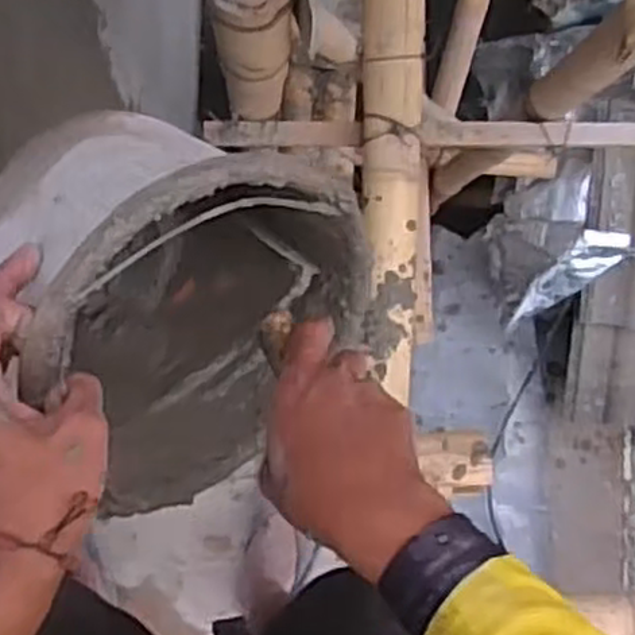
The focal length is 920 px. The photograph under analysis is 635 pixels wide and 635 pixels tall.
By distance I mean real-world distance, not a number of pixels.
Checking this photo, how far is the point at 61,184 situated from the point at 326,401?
193 millimetres

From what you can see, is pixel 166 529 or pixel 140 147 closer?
pixel 140 147

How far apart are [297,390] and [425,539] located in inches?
4.36

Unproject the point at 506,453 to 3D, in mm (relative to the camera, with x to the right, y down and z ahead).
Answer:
(528, 372, 2640)

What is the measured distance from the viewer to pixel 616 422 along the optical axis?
2572 mm

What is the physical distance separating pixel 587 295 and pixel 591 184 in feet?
0.957

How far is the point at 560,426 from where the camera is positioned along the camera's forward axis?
8.507 ft

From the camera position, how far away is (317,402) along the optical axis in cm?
49.4

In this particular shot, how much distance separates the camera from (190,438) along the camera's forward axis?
63.7cm

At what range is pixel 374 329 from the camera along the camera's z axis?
140.0cm

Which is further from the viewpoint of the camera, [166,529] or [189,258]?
[166,529]

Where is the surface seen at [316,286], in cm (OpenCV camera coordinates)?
(-0.1, -2.2, 61.8)

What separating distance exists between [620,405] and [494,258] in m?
0.516

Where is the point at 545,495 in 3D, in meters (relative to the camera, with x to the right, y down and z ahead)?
(0.640, 0.490, 2.663)

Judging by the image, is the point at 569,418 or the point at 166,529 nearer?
the point at 166,529

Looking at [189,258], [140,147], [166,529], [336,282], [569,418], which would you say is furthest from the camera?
[569,418]

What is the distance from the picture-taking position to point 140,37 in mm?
1364

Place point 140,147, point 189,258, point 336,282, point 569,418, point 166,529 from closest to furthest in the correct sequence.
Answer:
point 140,147, point 336,282, point 189,258, point 166,529, point 569,418

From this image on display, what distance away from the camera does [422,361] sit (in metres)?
2.729

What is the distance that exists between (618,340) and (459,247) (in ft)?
1.746

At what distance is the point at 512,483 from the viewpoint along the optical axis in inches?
105.01

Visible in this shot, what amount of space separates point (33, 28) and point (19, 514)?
0.550m

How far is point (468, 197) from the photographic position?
2.627 metres
